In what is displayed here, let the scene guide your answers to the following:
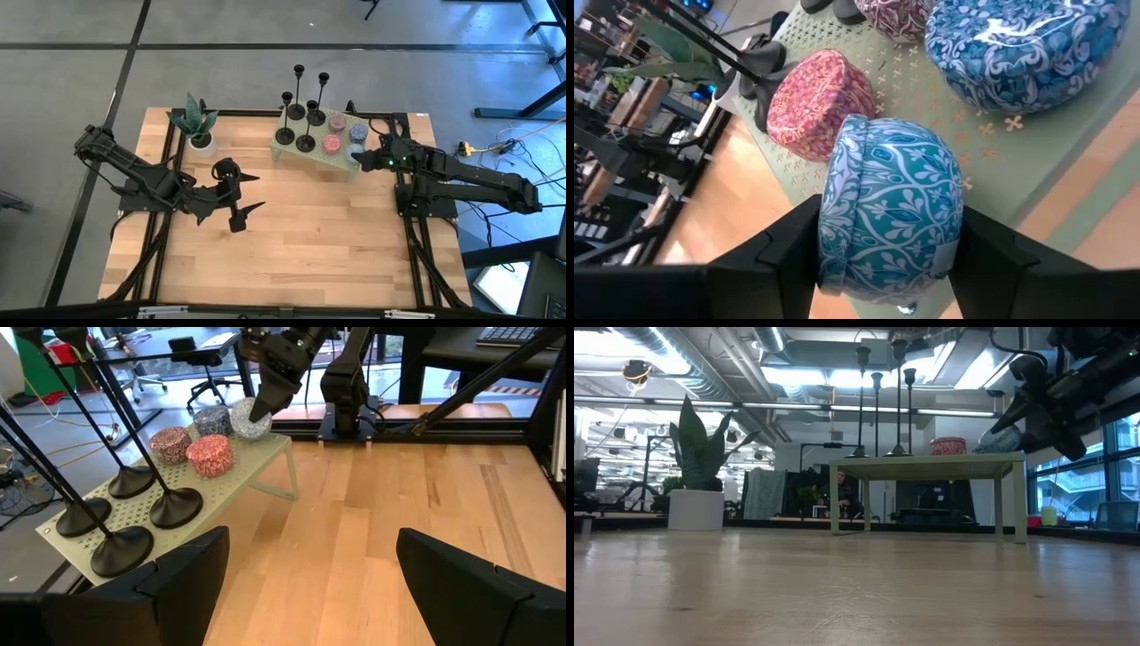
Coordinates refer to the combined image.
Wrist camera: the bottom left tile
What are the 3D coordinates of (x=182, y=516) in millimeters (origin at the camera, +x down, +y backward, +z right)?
(34, -349, -126)

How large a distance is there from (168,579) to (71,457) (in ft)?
11.180

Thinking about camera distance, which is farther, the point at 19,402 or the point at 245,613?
the point at 19,402

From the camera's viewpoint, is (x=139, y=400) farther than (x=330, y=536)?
Yes

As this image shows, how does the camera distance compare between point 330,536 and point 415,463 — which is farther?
point 415,463

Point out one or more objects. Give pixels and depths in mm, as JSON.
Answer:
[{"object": "stand", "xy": [177, 508], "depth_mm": 353}]

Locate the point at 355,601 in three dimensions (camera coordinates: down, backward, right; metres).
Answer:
(0.152, -0.388, 0.095)

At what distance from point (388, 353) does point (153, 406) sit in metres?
2.768

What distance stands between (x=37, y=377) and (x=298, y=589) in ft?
16.769

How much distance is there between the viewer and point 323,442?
26.80 inches

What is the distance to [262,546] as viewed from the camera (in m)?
0.482

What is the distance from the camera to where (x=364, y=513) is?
50.0cm

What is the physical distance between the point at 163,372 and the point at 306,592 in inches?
161.01

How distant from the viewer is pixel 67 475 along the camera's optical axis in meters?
2.508

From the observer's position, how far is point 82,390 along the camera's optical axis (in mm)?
4014

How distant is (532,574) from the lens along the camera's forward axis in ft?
1.228

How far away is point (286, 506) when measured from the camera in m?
0.545

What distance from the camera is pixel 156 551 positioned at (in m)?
0.327
